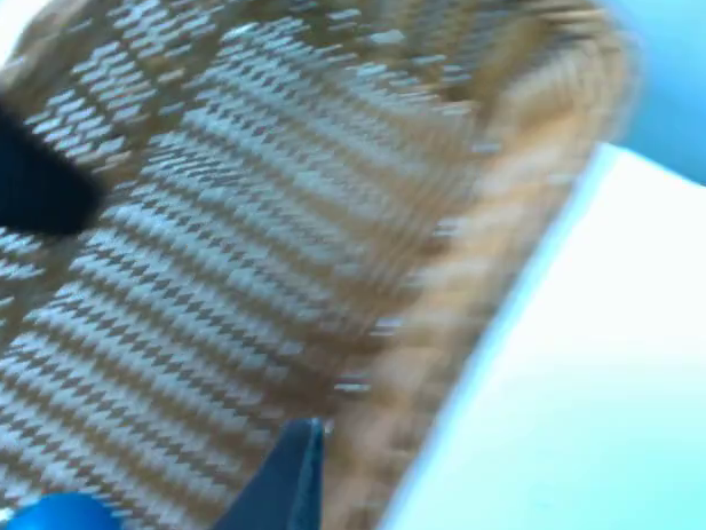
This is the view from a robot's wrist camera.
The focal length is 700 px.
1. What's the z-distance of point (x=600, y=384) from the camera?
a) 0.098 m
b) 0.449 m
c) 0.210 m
b
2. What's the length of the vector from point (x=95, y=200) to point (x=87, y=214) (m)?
0.006 m.
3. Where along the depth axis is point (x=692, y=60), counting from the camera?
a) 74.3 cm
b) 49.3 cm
b
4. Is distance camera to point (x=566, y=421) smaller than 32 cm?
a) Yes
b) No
b
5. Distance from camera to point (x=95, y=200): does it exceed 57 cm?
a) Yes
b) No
b
